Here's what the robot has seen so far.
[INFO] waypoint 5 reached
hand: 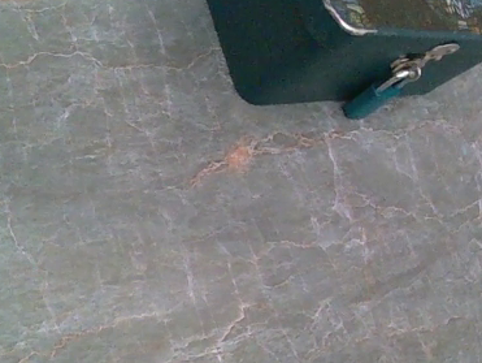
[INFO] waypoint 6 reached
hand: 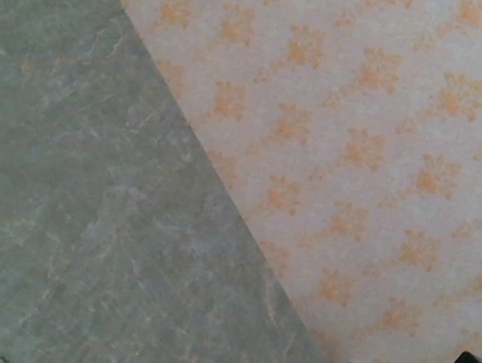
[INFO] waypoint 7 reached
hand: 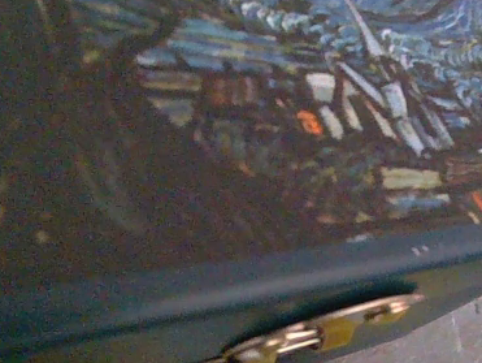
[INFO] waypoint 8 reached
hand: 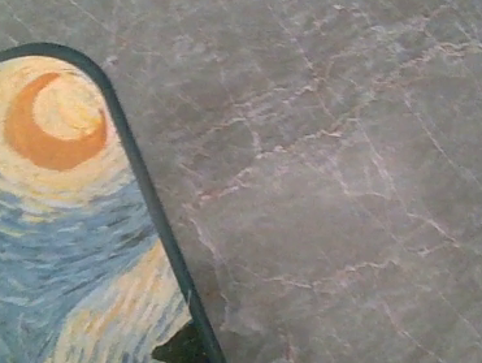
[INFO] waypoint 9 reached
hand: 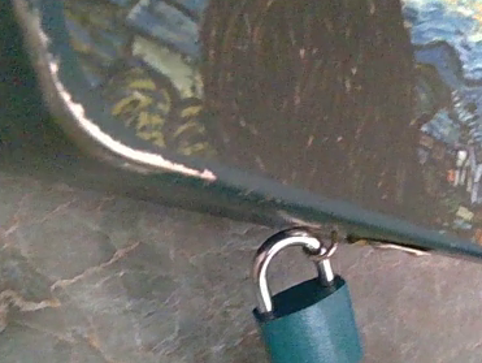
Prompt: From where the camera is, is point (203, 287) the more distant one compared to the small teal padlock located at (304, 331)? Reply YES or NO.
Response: YES

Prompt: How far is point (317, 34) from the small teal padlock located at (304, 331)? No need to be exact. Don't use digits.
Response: eight centimetres

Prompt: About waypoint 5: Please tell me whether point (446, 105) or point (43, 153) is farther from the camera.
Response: point (446, 105)

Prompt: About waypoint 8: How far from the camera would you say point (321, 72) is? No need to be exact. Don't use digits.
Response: nineteen centimetres

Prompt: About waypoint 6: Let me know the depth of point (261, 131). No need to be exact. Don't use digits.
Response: sixty-seven centimetres

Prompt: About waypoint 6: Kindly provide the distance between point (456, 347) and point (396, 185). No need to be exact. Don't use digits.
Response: twenty-two centimetres

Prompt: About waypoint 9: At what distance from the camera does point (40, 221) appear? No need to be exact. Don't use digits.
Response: twelve centimetres

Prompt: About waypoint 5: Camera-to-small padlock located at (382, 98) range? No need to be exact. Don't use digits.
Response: twenty-nine centimetres

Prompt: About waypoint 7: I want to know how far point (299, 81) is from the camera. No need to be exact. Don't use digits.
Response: six centimetres

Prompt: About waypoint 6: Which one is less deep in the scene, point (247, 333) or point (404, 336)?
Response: point (247, 333)

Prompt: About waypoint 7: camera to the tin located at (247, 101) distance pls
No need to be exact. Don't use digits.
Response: six centimetres

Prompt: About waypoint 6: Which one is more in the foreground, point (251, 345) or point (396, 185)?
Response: point (251, 345)

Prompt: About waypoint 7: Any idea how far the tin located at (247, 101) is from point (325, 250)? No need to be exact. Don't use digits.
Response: two centimetres

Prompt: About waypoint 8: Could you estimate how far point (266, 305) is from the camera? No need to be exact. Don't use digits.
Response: seventeen centimetres

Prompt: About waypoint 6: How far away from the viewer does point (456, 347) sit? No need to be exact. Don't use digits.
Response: sixty-one centimetres

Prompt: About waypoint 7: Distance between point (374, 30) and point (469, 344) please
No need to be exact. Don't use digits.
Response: twenty-four centimetres

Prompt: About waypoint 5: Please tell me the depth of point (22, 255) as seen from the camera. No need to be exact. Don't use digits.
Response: eighteen centimetres

